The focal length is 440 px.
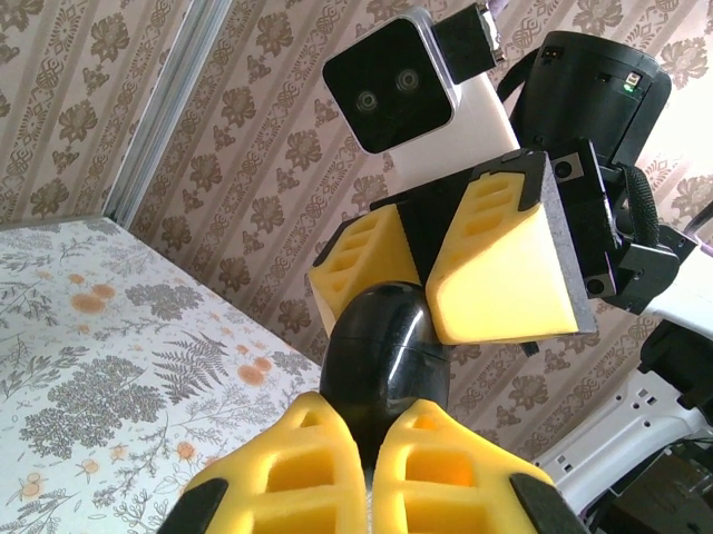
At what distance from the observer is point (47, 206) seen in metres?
0.699

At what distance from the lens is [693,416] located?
39.3 cm

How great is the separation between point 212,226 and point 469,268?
788 millimetres

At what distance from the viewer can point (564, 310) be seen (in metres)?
0.107

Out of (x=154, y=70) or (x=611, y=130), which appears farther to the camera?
(x=154, y=70)

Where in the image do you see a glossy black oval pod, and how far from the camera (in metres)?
[384,356], 0.086 metres

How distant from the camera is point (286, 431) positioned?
75 mm

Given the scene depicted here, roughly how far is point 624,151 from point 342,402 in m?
0.221

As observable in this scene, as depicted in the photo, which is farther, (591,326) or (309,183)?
(309,183)

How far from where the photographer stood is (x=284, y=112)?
0.750 metres

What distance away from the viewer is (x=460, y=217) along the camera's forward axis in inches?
4.92

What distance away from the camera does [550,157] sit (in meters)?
0.166

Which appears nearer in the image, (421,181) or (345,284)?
(345,284)

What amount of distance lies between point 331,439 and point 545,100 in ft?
0.664

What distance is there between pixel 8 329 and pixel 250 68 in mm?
534

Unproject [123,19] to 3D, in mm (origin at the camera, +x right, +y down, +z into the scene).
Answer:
(-342, -358, 619)

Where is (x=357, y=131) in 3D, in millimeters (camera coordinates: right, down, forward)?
(-1, -56, 179)

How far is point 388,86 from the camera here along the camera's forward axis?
0.542 ft
